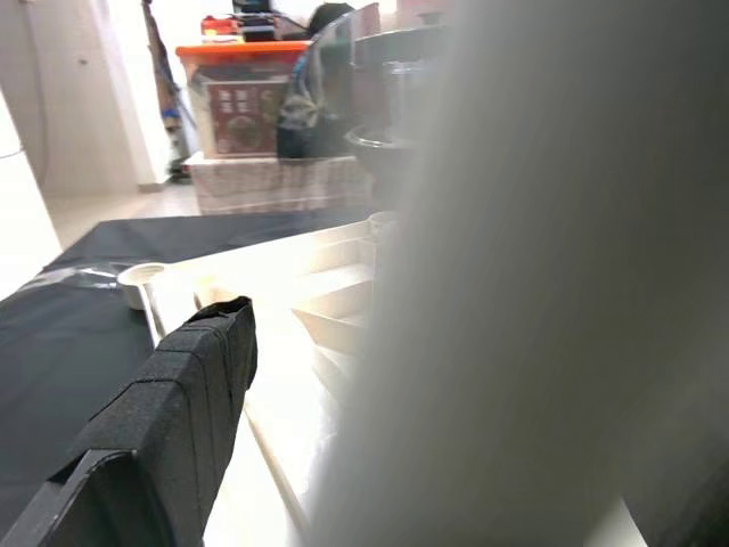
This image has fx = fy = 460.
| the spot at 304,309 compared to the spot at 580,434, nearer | the spot at 580,434 |
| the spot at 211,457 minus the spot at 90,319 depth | -43.3 cm |
